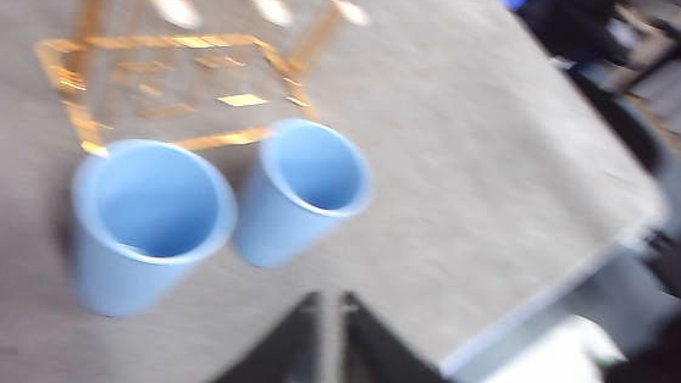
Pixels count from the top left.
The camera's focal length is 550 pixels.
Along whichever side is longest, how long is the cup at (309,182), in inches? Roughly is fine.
5 in

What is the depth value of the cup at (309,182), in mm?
455 mm

